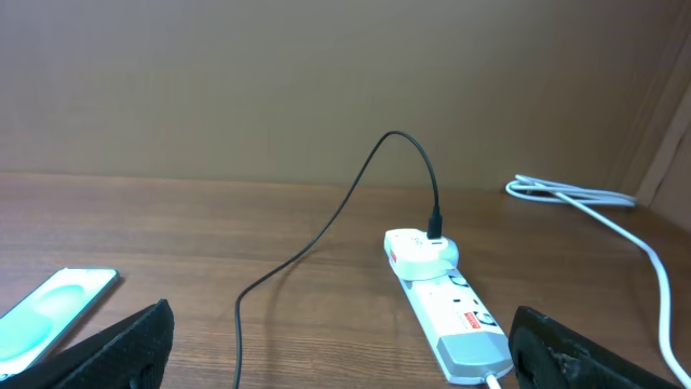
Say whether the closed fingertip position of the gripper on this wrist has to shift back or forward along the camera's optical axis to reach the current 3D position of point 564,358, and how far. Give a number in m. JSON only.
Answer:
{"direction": "back", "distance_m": 0.022}

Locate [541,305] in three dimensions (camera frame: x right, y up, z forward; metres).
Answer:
(0.217, -0.121, 0.378)

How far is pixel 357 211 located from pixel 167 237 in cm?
27.6

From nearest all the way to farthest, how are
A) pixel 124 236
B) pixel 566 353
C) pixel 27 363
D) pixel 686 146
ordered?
pixel 566 353 → pixel 27 363 → pixel 124 236 → pixel 686 146

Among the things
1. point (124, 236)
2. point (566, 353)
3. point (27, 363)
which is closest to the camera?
point (566, 353)

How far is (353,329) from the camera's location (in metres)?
0.336

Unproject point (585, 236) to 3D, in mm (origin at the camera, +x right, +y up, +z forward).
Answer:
(361, -63, 514)

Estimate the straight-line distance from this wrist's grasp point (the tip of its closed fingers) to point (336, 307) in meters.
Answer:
0.281

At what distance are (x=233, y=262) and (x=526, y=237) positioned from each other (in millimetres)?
408

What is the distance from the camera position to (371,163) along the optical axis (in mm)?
633

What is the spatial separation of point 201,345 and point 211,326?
0.86 inches

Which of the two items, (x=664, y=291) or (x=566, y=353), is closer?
(x=566, y=353)

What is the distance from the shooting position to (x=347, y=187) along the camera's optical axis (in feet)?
2.085

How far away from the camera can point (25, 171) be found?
647 millimetres

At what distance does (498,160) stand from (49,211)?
0.729 meters

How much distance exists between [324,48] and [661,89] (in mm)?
552

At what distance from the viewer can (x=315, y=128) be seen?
1.987ft

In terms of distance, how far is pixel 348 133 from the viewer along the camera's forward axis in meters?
0.610

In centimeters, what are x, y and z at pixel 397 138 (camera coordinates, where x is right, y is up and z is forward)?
(9.7, 9.6, 61.2)

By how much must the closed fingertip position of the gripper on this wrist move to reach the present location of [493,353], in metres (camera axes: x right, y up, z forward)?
(0.126, -0.097, 0.193)

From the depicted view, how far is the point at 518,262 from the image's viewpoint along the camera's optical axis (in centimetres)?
45.0

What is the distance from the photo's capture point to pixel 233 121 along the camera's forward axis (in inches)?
23.73

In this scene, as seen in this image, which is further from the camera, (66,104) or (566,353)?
(66,104)

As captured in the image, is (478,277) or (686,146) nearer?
(478,277)

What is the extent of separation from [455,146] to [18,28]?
728 millimetres

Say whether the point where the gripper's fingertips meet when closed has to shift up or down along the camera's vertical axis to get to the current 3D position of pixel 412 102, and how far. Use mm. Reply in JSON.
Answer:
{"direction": "up", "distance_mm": 187}

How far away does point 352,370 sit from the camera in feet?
0.969
